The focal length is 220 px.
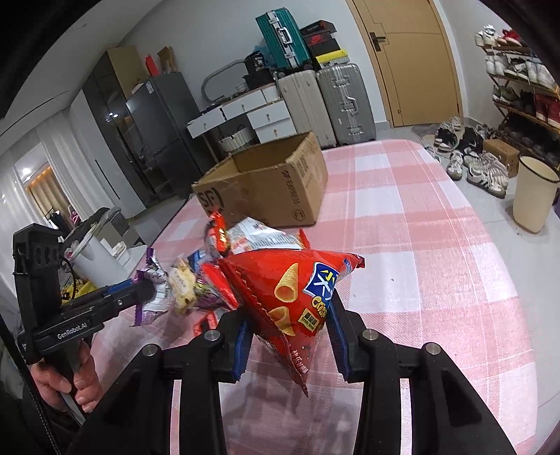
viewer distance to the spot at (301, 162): 33 centimeters
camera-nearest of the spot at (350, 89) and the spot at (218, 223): The spot at (218, 223)
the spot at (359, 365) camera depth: 6 centimeters
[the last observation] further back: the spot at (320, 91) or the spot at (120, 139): The spot at (120, 139)
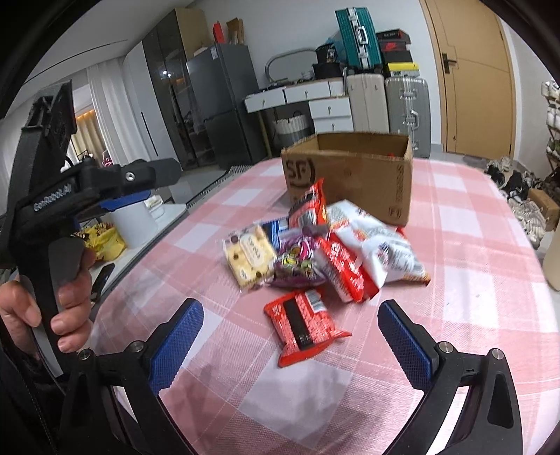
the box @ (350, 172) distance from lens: 32 centimeters
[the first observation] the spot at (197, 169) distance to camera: 231 centimeters
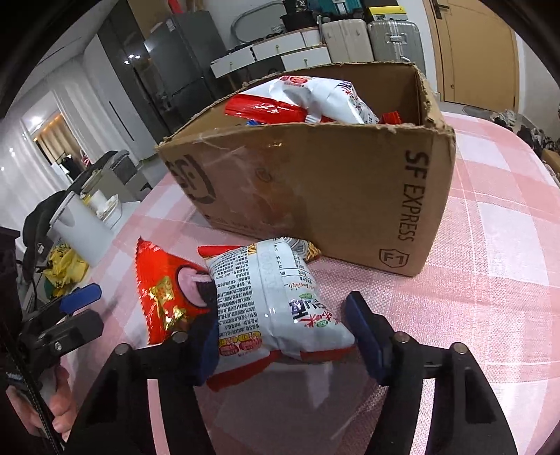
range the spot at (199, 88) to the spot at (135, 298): 231 centimeters
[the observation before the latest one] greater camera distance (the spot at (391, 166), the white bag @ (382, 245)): The spot at (391, 166)
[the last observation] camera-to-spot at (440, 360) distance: 6 centimeters
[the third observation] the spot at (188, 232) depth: 26 centimeters
